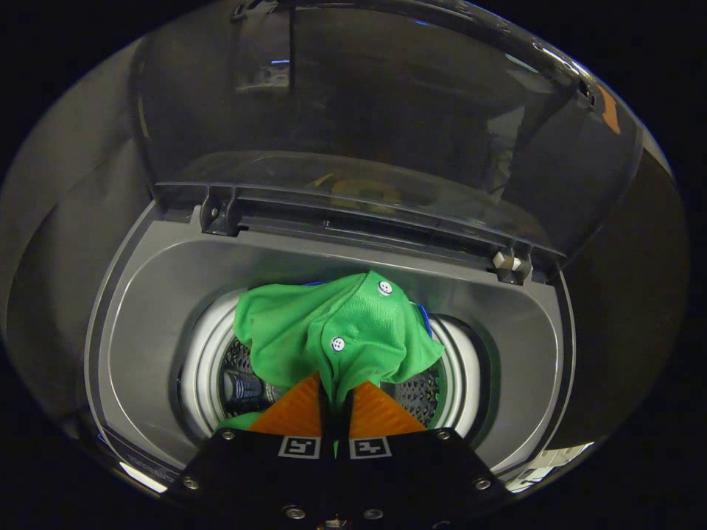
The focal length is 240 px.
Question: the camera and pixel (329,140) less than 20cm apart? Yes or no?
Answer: Yes

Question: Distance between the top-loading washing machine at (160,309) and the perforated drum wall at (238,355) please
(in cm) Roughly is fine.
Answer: 8

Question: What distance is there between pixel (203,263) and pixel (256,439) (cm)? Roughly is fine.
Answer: 15

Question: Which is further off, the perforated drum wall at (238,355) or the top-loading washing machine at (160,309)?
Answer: perforated drum wall

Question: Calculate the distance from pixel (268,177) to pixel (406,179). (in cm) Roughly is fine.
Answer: 9

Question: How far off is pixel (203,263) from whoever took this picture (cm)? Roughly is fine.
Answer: 16

